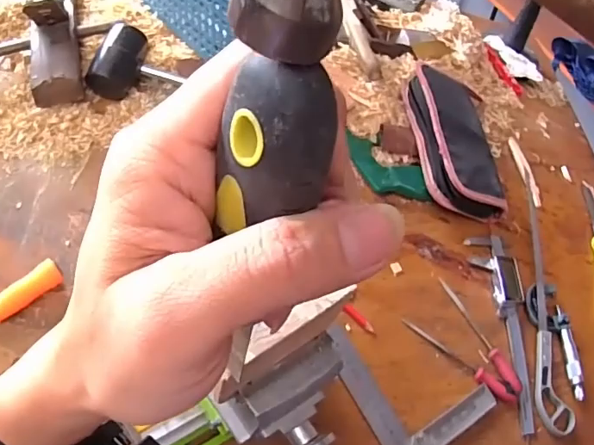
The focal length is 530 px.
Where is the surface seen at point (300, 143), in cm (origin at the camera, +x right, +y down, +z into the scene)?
(0.1, -1.8, 11.8)

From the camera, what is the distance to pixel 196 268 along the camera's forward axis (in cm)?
12.4

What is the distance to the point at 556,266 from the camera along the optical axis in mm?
630

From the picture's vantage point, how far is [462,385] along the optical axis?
0.500 meters

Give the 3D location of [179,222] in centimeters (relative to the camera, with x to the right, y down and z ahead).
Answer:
(-3.1, 0.0, 13.9)

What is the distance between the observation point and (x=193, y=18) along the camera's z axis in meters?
0.616

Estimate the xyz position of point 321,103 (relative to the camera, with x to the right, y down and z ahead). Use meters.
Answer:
(0.006, -0.026, 0.115)

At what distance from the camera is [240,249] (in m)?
0.125

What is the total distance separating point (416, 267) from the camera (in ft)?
1.878

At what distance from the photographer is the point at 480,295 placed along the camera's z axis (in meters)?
0.568

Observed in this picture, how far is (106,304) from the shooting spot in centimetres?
12.9

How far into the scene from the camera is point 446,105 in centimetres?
63.1
